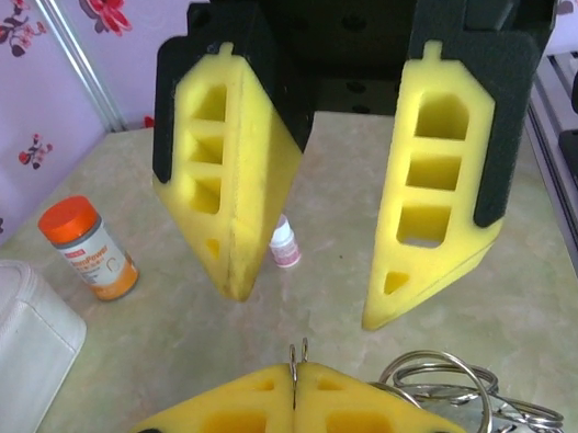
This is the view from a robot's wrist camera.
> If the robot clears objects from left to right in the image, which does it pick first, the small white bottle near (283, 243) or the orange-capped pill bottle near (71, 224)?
the orange-capped pill bottle
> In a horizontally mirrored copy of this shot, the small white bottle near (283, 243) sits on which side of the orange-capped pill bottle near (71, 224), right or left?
left
